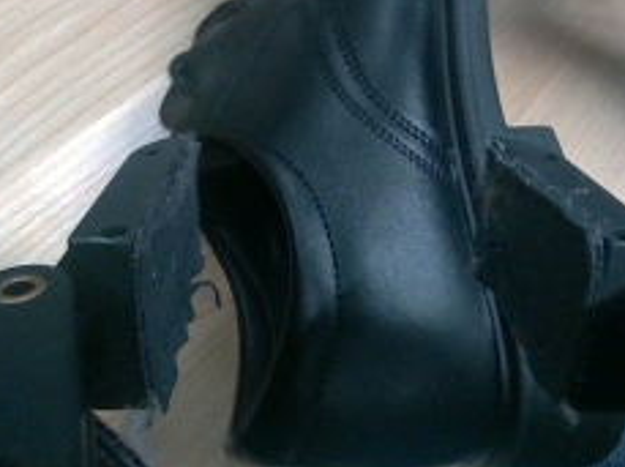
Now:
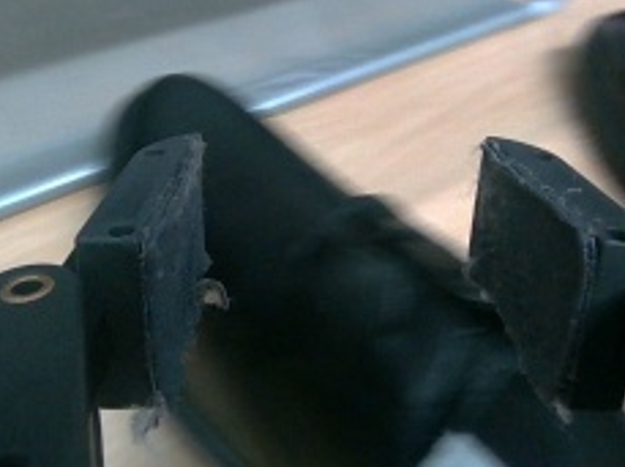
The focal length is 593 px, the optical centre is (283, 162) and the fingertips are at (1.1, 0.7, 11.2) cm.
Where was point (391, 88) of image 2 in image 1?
out of view
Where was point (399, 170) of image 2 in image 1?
[24, 107]
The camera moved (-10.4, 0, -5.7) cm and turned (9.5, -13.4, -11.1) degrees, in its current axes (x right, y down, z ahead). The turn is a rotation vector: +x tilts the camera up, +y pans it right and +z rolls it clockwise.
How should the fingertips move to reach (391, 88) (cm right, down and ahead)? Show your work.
In image 1: out of view, so can't triangulate
Estimated depth ≈ 34.8 cm
Right of the camera = (x − centre x) × depth / focal length = (391 − 283) × 34.8 / 593 = 6.3 cm
Down from the camera = (y − centre y) × depth / focal length = (88 − 162) × 34.8 / 593 = -4.3 cm
From the fingertips = (right, down, depth) − fingertips = (6.3, -4.3, 34.8) − (1.1, 0.7, 11.2) = (5.2, -5.0, 23.6) cm
Between the fingers? no
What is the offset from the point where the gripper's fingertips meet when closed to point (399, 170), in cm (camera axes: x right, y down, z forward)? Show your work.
In image 1: (24, 107)
Lens distortion: small
Corrected for the turn = (24, 107) rotated by (-9.5, 13.4, 11.1) degrees = (182, 173)
Disparity in x = 182 − 399 = -217 px
Pixels from centre = 182 − 283 = -101 px
Depth = (focal length × move right − pixels from centre × move ahead) / disparity = (593 × (-10.4) − (-101) × (-5.7)) / (-217) = (-6167.2 − 575.7) / (-217) = -6742.9 / (-217) = 31.1 cm
Right of the camera = (x − centre x) × depth / focal length = (399 − 283) × 31.1 / 593 = 6.1 cm
Down from the camera = (y − centre y) × depth / focal length = (170 − 162) × 31.1 / 593 = 0.4 cm
From the fingertips = (right, down, depth) − fingertips = (6.1, 0.4, 31.1) − (1.1, 0.7, 11.2) = (5.0, -0.3, 19.9) cm
Between the fingers? no
